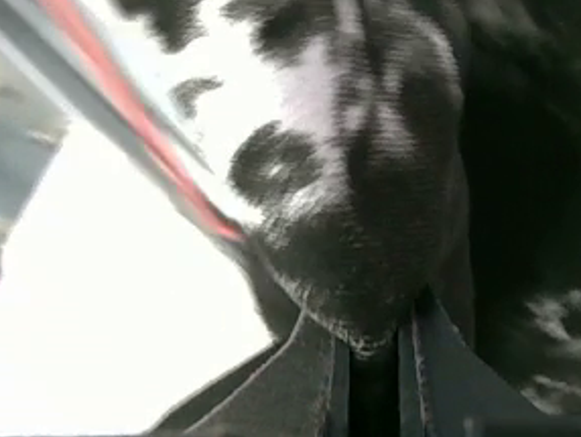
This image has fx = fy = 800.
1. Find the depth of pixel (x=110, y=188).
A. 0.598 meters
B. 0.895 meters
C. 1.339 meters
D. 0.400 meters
D
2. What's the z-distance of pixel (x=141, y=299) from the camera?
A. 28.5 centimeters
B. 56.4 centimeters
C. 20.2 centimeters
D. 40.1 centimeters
D
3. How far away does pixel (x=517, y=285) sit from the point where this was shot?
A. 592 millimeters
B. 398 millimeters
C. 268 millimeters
C
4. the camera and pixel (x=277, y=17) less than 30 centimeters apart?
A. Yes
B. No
A
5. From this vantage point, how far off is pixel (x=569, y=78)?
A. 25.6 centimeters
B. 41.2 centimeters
A
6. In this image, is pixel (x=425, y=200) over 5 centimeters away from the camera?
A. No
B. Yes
B
